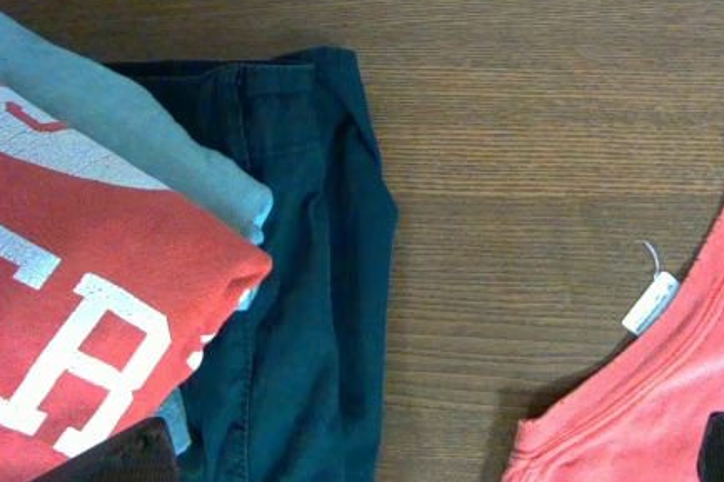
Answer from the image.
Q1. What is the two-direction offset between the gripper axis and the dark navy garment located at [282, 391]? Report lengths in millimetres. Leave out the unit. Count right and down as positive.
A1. [-66, 77]

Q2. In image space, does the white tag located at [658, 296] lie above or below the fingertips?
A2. above

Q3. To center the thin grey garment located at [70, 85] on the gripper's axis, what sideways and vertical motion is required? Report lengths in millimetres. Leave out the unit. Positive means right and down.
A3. [-139, -40]

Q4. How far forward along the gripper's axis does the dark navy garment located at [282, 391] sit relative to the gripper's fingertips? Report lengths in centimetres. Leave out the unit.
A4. 10.5

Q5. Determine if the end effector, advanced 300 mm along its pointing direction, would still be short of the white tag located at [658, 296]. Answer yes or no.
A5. no

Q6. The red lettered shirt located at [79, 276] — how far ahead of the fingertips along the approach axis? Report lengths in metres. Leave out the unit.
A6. 0.073

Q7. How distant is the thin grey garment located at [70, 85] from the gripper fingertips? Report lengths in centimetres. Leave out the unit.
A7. 19.9

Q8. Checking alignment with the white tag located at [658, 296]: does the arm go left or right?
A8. right

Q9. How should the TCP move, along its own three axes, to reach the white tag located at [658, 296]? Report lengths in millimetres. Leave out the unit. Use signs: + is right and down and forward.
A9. [101, 57, 148]

